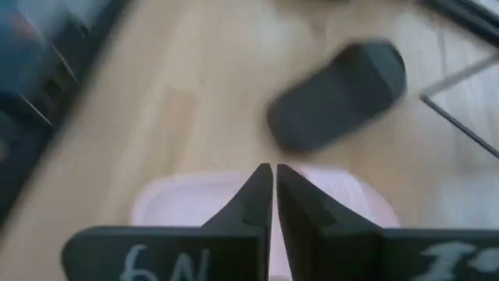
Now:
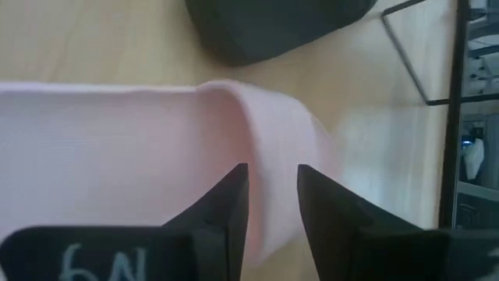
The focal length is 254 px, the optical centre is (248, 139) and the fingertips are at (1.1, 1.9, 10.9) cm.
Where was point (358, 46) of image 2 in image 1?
[410, 124]
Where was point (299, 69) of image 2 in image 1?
[354, 149]
